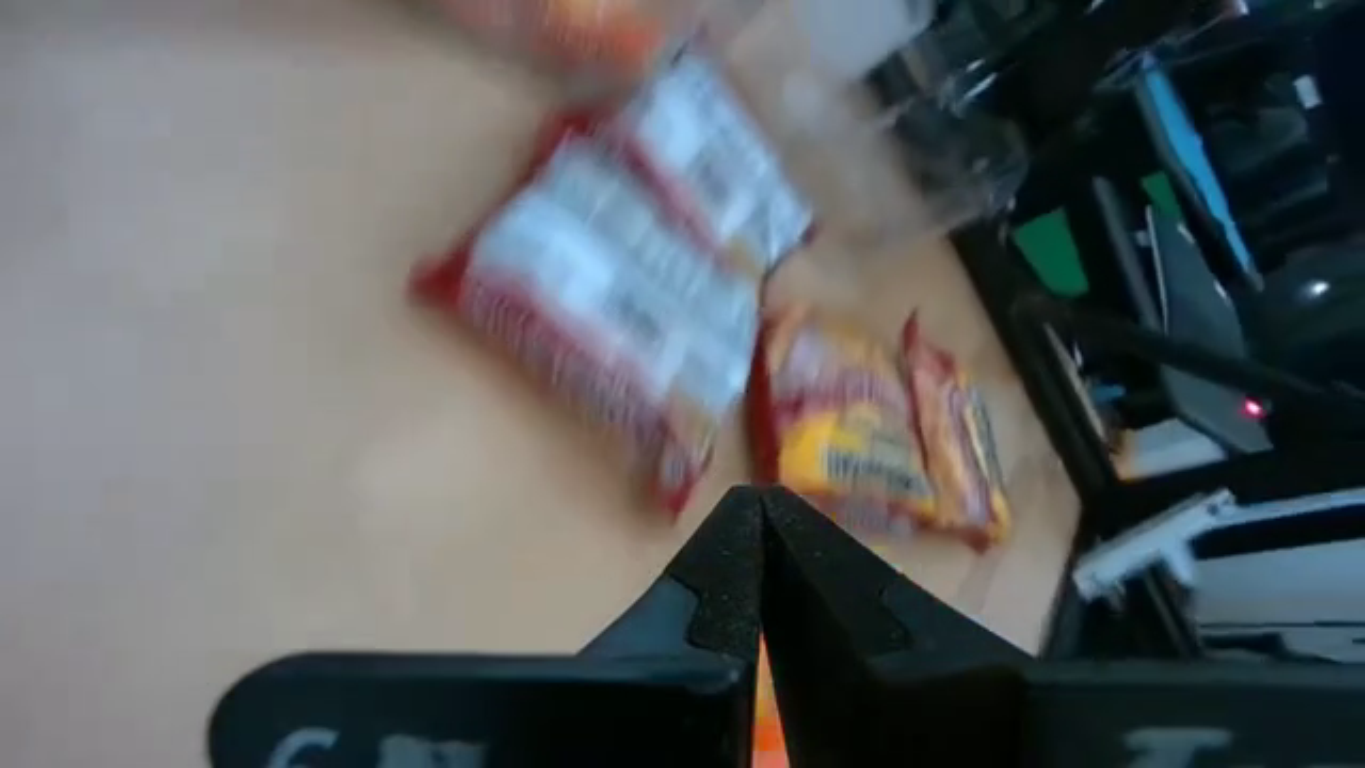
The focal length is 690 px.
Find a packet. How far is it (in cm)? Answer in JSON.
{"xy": [581, 278], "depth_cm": 26.1}
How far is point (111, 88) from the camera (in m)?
0.20
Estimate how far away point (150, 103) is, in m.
0.20
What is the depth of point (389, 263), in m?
0.24
